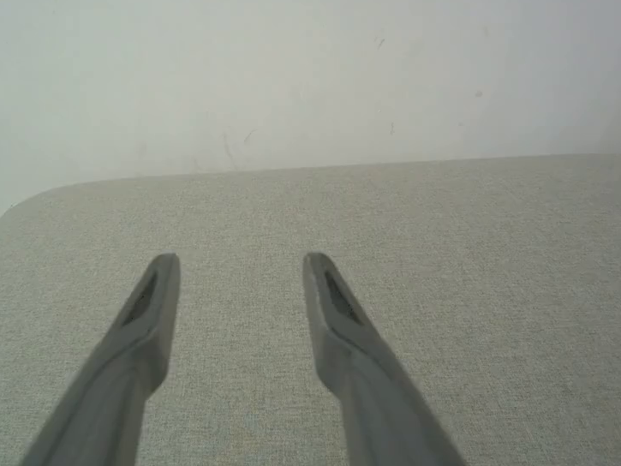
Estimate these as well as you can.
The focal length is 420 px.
**Question:** Please compute the straight-line distance between the surface at (263, 423) and the surface at (450, 41).
**Answer:** 57.8 cm.

**Question:** distance camera the surface at (179, 358)
**Answer:** 28.0 cm.

**Question:** If I'm looking through this camera, how far away is the surface at (597, 289)?
**Answer:** 32.8 cm.

